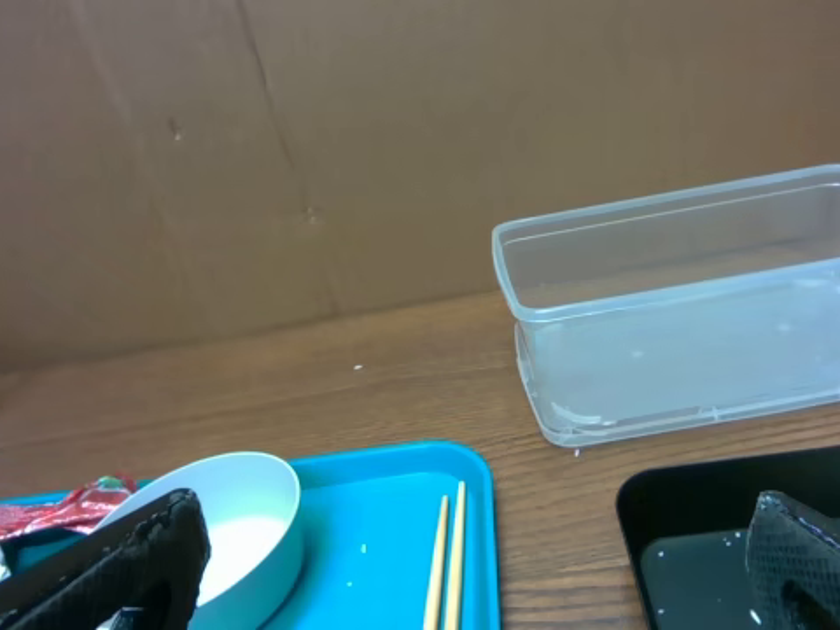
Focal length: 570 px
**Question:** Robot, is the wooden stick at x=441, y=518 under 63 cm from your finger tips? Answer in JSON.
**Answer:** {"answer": true}

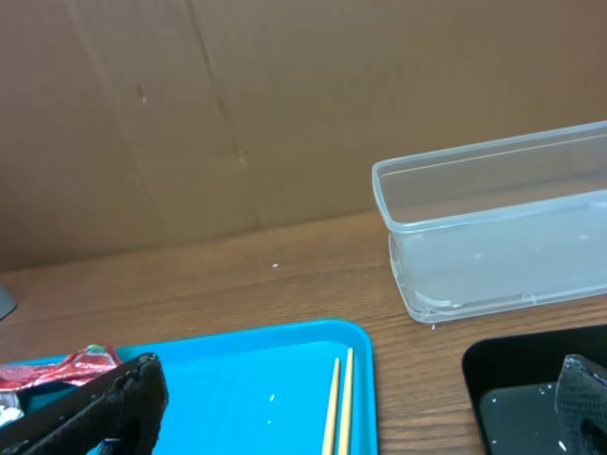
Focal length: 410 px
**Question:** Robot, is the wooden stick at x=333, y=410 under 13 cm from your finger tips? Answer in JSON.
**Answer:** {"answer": false}

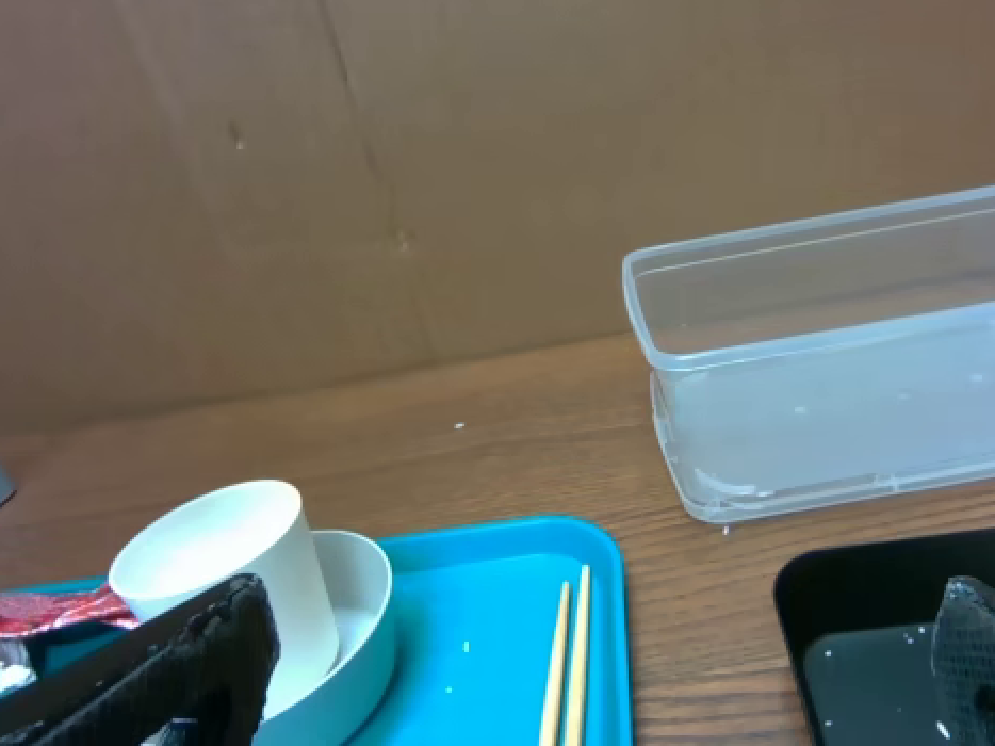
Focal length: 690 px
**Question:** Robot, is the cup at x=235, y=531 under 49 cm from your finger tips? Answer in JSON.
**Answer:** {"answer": true}

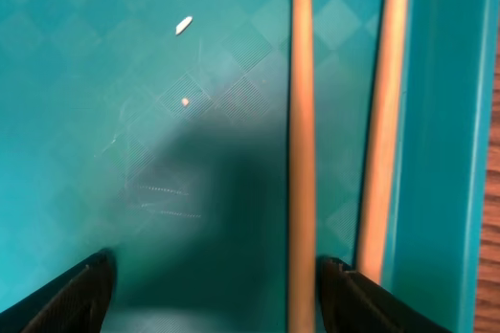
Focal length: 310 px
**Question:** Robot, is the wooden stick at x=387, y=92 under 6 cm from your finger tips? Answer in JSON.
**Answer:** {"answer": false}

